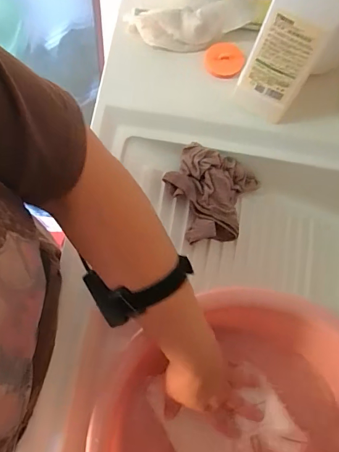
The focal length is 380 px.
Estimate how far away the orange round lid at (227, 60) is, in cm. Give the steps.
Edge pixels: (203, 60), (245, 60)
Actual size: about 6.2 cm
Size in pixels = 245 - 203 = 42 px
Distance = focal length * actual size / size in pixels = 380 * 6.2 / 42 = 56.1 cm
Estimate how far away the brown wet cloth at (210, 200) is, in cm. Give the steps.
Edge pixels: (192, 143), (192, 244)
Actual size: about 14.6 cm
Size in pixels = 244 - 143 = 101 px
Distance = focal length * actual size / size in pixels = 380 * 14.6 / 101 = 54.9 cm
